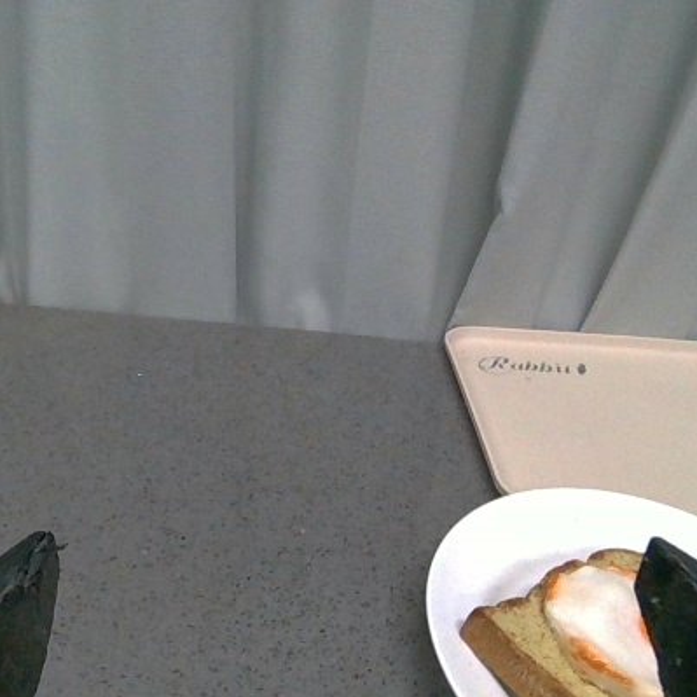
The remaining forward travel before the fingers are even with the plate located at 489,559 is 0.226 m.
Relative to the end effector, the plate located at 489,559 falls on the right.
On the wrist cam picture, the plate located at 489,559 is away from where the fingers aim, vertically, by 0.195 m down.
